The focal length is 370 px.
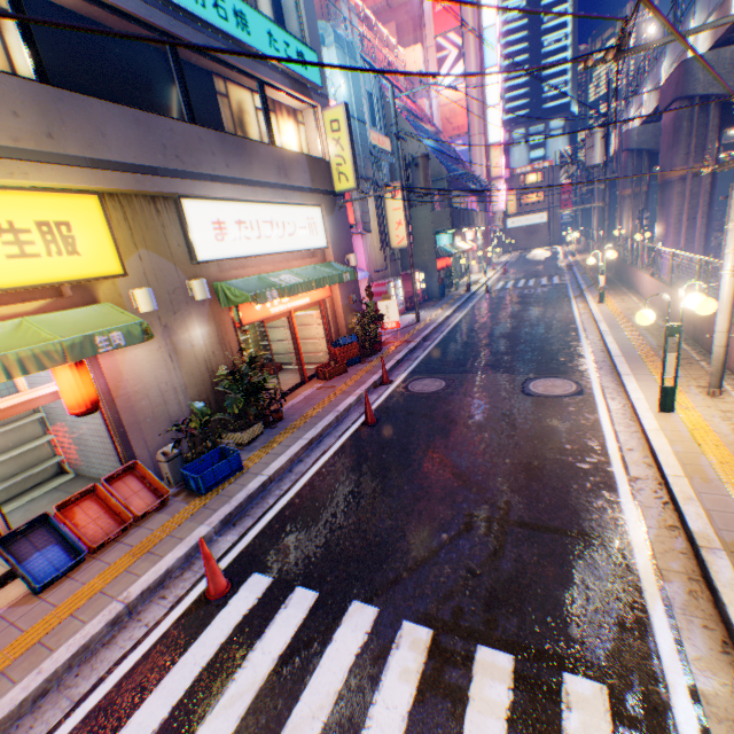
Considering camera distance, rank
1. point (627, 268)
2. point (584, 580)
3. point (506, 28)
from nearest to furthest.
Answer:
point (584, 580)
point (627, 268)
point (506, 28)

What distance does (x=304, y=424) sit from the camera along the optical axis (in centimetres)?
883

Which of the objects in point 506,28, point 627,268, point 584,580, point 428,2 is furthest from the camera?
point 506,28

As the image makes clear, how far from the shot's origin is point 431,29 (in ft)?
123

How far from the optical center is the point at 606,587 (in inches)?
159

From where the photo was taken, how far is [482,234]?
41750 millimetres

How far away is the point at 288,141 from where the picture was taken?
11.4 m

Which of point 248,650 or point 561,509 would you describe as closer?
point 248,650

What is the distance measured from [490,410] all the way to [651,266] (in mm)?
10514

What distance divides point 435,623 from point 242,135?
11340 mm

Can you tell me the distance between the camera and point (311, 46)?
1148 cm

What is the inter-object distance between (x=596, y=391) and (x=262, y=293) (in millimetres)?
8097

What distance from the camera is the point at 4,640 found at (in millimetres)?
4367

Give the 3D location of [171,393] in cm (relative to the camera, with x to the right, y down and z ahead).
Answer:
(-400, 55, 750)

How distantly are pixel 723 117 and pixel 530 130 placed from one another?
77115 mm

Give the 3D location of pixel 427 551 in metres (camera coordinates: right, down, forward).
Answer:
(0.81, 2.46, 4.91)

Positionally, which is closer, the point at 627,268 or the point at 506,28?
the point at 627,268

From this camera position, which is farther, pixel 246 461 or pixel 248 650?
pixel 246 461

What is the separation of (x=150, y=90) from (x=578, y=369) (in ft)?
39.2

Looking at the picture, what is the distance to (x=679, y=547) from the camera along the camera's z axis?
4.36 m

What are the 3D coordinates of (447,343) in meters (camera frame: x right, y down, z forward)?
(3.19, -0.93, 14.48)

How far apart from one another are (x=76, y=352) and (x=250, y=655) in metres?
4.49

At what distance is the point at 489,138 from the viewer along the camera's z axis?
3981 centimetres
